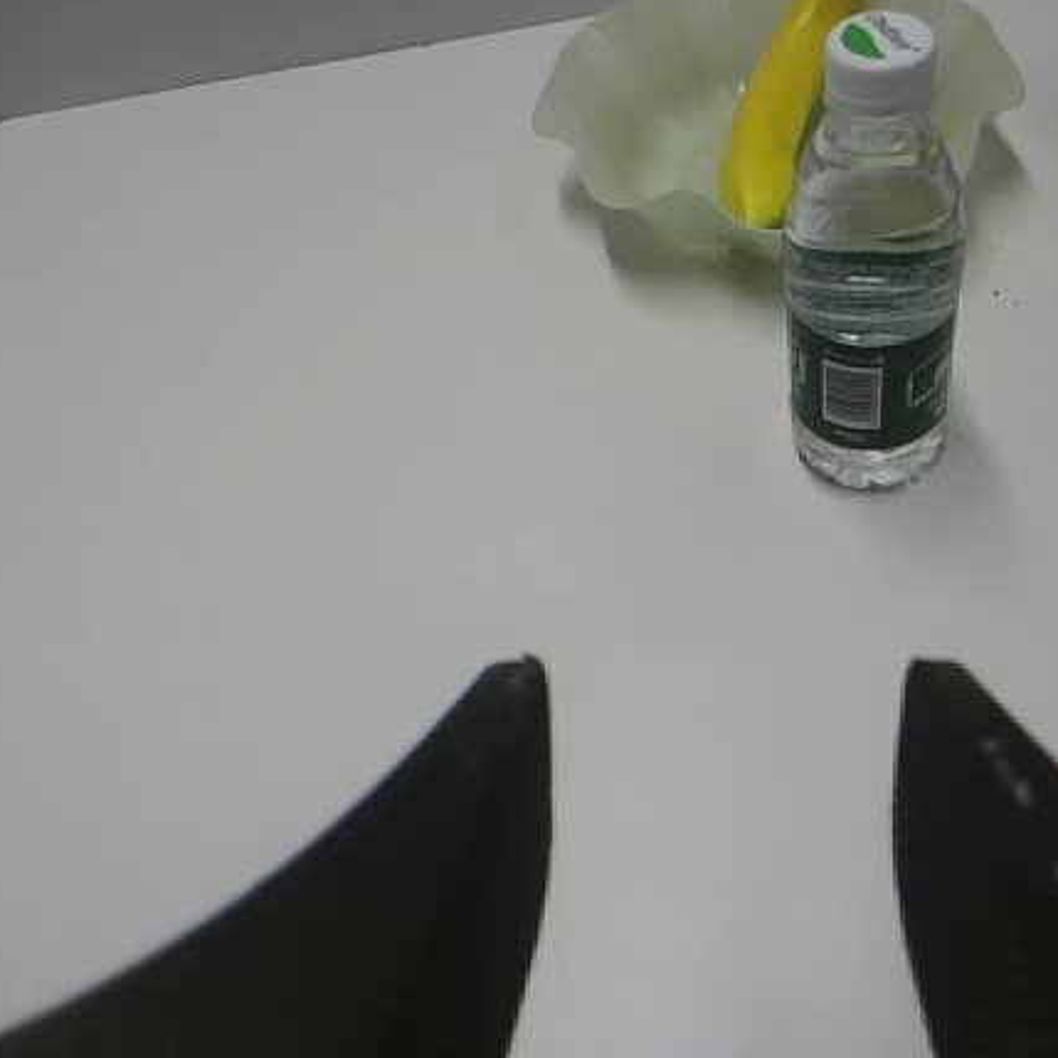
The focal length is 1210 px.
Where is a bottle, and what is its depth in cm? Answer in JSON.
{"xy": [871, 294], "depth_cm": 38.0}
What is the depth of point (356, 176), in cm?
61.7
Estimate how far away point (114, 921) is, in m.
0.36
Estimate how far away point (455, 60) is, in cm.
68.4
